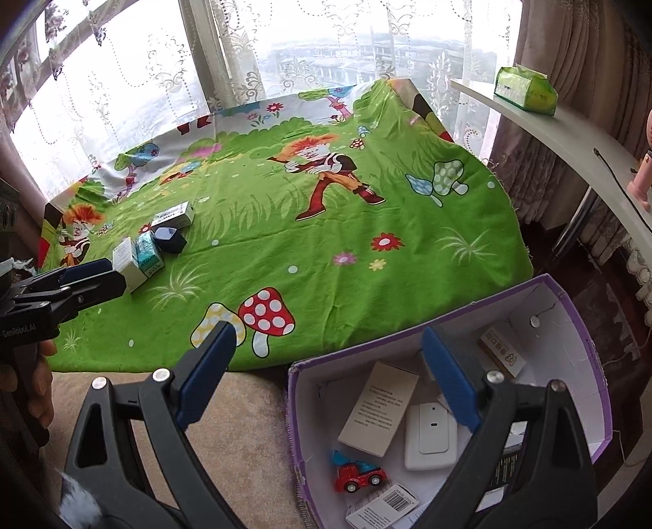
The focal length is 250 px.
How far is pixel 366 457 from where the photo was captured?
20.7 cm

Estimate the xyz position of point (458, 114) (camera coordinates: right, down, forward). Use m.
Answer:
(0.385, -0.416, 0.598)

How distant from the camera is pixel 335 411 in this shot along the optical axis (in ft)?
0.82

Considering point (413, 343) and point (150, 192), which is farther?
point (150, 192)

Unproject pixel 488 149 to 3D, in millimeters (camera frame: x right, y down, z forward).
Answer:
(588, -383, 736)

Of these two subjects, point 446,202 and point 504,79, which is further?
point 504,79

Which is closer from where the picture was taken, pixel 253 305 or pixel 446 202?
pixel 253 305

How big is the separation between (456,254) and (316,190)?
211 millimetres

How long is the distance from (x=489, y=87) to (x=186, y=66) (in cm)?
78.7

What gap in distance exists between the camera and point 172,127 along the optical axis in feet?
1.81

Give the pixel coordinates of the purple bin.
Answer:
[571, 309]

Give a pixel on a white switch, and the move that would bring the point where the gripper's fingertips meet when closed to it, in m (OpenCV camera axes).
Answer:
(430,438), offset (0.107, 0.163, 0.071)

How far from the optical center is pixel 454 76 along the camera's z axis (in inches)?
19.20

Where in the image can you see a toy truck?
(359, 478)

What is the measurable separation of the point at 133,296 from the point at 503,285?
0.46m

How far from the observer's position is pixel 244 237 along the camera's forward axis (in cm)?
30.7

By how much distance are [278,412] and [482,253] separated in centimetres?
26.7

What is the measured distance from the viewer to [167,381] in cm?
6.3

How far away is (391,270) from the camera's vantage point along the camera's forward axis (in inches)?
9.71

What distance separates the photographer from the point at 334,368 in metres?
0.22
